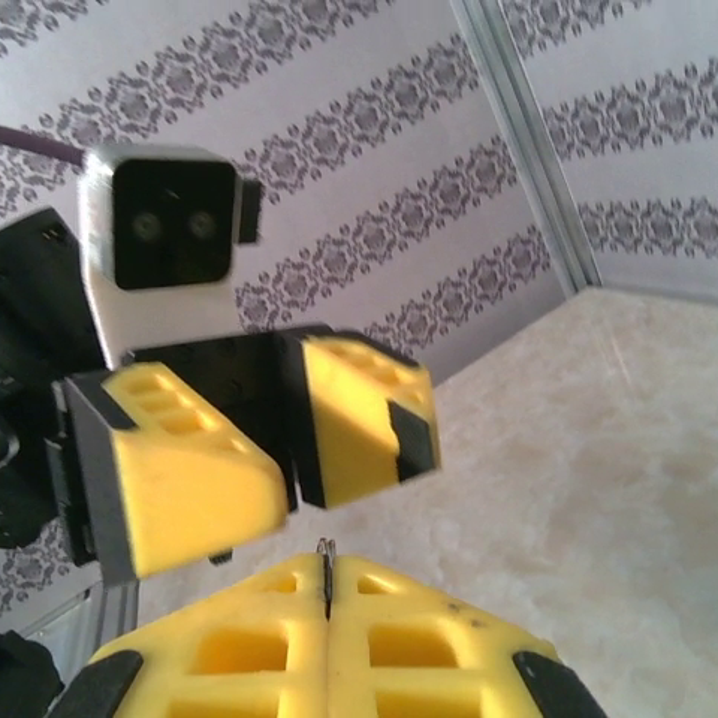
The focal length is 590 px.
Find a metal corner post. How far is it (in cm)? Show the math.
Pixel: (482, 21)
Endpoints: (511, 148), (548, 134)
Apparent size = √((548 − 511)² + (148 − 134)²) = 40 px
Actual size ≈ 4.9 cm
Depth = focal length × actual size / apparent size = 590 × 4.9 / 40 = 72.3 cm
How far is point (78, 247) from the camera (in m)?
0.253
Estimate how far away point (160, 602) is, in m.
0.658
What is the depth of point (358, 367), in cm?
17.8
